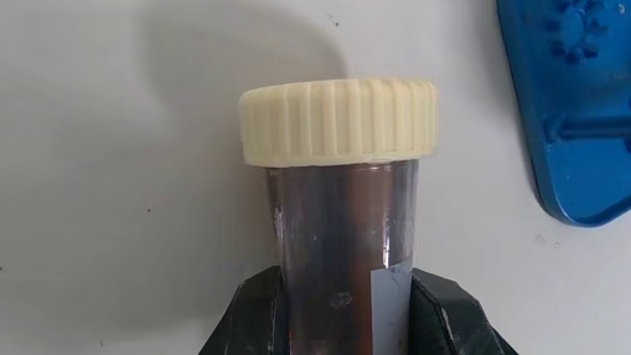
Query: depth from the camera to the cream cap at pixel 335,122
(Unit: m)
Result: 0.073 meters
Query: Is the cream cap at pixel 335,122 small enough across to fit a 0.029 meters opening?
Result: yes
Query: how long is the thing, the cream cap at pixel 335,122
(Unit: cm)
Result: 3.3 centimeters
